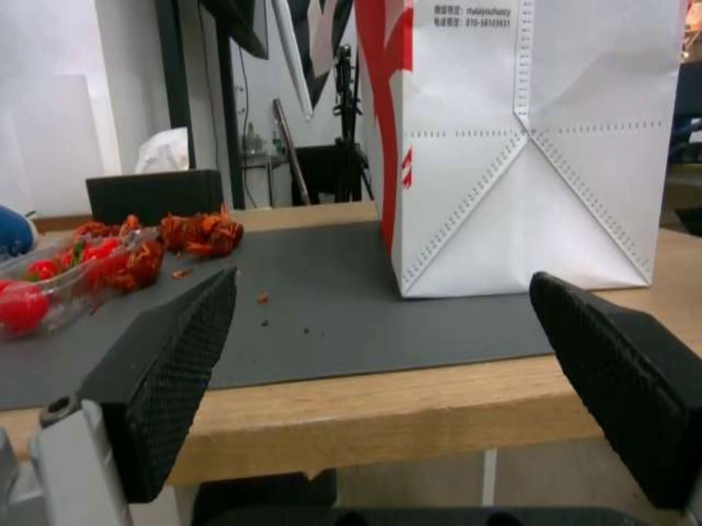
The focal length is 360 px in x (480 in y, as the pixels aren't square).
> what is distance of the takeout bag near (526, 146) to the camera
About 264 millimeters from the camera.
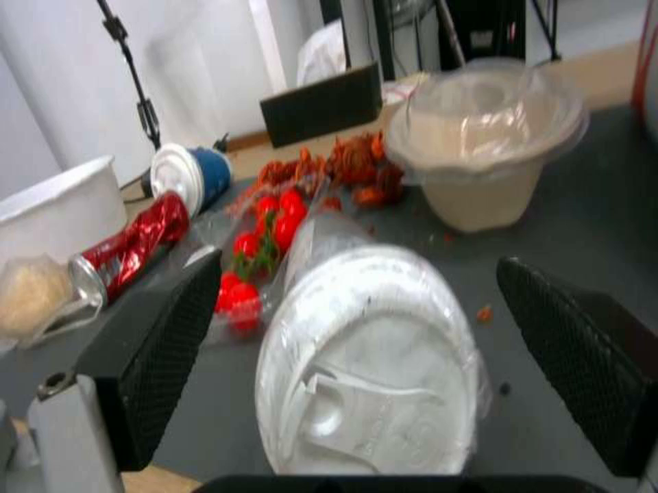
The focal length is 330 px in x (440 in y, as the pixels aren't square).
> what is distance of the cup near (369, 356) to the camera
About 120 millimeters from the camera.
